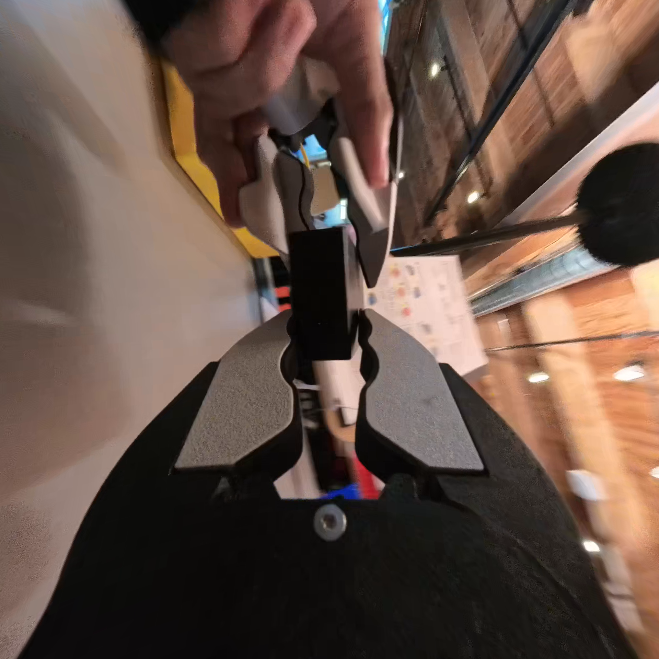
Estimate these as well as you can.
[INFO] distance from camera to the spot at pixel (559,345): 306 cm
[INFO] depth reading for the spot at pixel (515,119): 326 cm
[INFO] more remote of the spot at pixel (648,321) and the spot at pixel (425,472): the spot at pixel (648,321)
[INFO] viewer distance to the spot at pixel (372,558): 5 cm
[INFO] the spot at pixel (508,462) camera range: 6 cm
